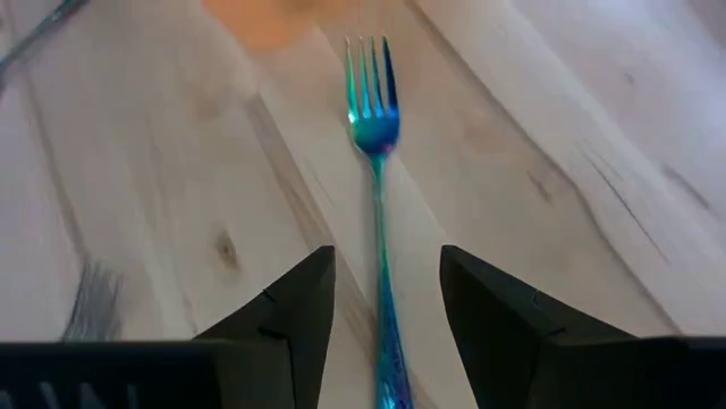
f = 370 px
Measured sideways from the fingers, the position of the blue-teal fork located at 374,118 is 0.5 cm left.
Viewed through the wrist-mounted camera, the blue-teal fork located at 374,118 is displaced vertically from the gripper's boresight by 3.1 cm up.
